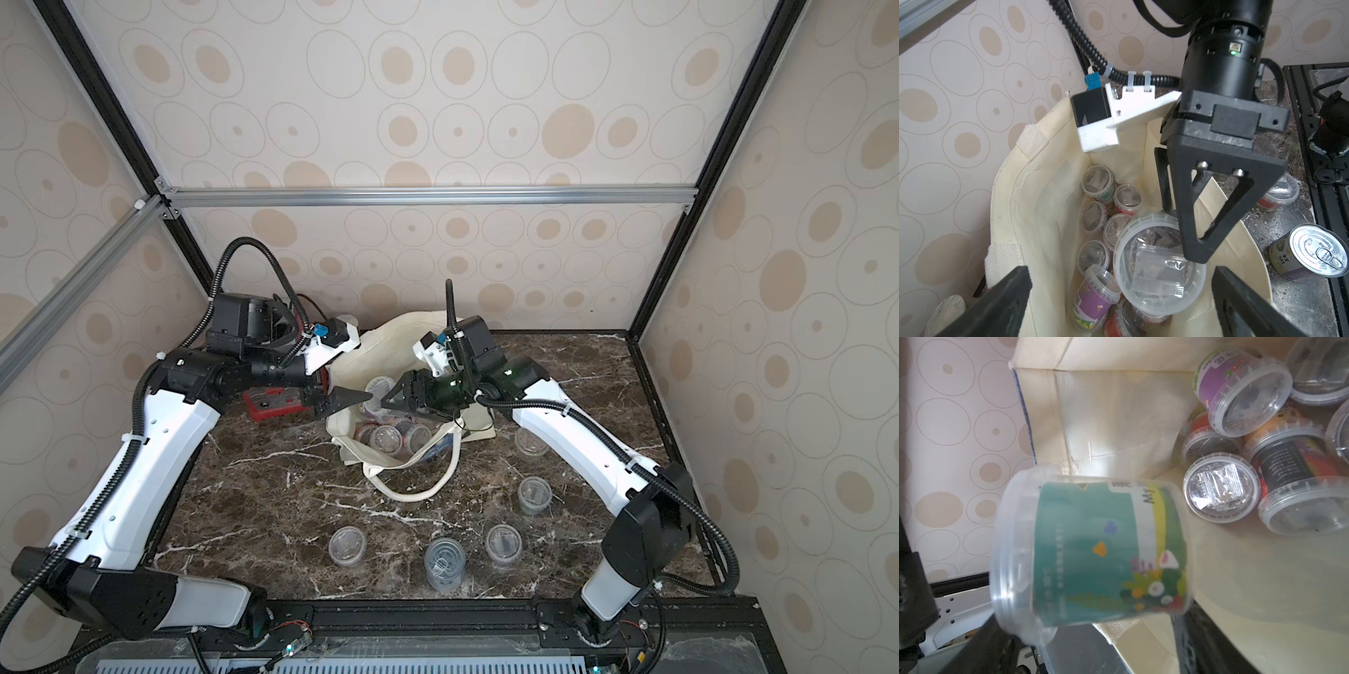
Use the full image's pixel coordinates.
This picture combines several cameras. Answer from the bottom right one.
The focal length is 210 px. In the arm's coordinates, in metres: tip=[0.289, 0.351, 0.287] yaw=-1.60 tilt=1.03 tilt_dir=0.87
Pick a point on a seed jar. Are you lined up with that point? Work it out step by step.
Seed jar: at (1090, 554)
Going straight down, the gripper lands at: (1248, 553)
Error right in the image ≈ 0.023 m (measured in the arm's xy plane; from this camera angle, the point appears left of the landing spot)
Error up in the image ≈ 0.027 m
Image right, in the arm's axes = (cos(yaw), sin(yaw)) = (cos(-1.60), sin(-1.60)) = (-0.029, -1.000)
Image up, in the arm's axes = (-sin(yaw), cos(yaw)) = (1.000, -0.029)
Move = error right × image right + error up × image up = 0.023 × (-0.029, -1.000) + 0.027 × (1.000, -0.029) = (0.026, -0.024) m
Target = tip + move = (0.289, 0.351) + (0.026, -0.024) = (0.315, 0.327) m
Distance to move = √(0.026² + (-0.024)²) = 0.035 m
Lined up (within 0.02 m)? 0.035 ≥ 0.02, so no
